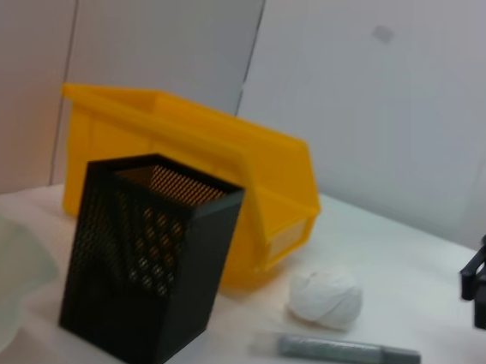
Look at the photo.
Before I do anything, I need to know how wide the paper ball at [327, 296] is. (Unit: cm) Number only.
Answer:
5.8
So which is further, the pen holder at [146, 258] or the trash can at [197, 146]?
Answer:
trash can
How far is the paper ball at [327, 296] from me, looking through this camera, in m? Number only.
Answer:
0.400
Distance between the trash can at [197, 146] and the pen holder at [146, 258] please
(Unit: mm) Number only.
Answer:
143
